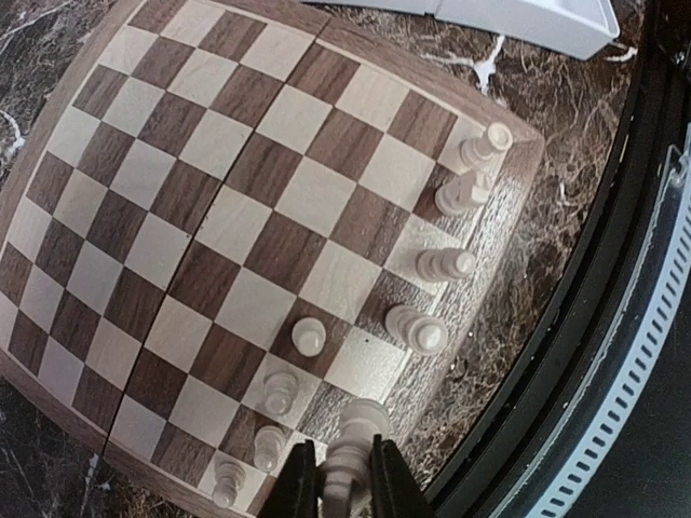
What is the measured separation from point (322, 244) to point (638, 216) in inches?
9.30

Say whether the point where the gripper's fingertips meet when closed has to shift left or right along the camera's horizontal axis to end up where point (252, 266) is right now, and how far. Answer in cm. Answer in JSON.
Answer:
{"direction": "left", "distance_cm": 4.2}

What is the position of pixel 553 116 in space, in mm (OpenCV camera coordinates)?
(149, -99, 211)

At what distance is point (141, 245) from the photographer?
6.68 inches

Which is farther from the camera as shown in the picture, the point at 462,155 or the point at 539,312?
the point at 539,312

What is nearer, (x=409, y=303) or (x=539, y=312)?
(x=409, y=303)

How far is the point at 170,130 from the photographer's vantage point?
6.79 inches

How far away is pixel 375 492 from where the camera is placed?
0.07 m

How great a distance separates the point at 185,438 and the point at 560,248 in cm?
24.7

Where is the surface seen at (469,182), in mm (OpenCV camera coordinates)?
(56, -32, 146)

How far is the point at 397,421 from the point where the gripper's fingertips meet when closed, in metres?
0.09

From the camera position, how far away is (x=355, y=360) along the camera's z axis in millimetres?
174

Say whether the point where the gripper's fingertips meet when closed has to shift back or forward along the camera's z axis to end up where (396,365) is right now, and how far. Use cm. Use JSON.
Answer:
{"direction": "forward", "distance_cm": 8.2}

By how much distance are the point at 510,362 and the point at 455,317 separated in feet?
0.20

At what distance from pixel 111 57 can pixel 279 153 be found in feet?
0.42

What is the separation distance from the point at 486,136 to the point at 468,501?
0.22 meters

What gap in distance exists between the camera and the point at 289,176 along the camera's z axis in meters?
0.17

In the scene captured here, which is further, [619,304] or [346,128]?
[619,304]

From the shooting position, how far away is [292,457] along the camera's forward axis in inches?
3.14

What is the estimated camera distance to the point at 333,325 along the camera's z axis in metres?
0.17

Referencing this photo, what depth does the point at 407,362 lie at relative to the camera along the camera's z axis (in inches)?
6.89

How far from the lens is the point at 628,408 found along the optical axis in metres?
0.20

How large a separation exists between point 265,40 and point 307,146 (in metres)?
0.07

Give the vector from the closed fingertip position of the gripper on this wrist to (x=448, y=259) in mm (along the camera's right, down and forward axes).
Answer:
(42, -54, 49)

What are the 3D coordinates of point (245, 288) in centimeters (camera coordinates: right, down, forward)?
(-4.3, 1.3, 17.2)
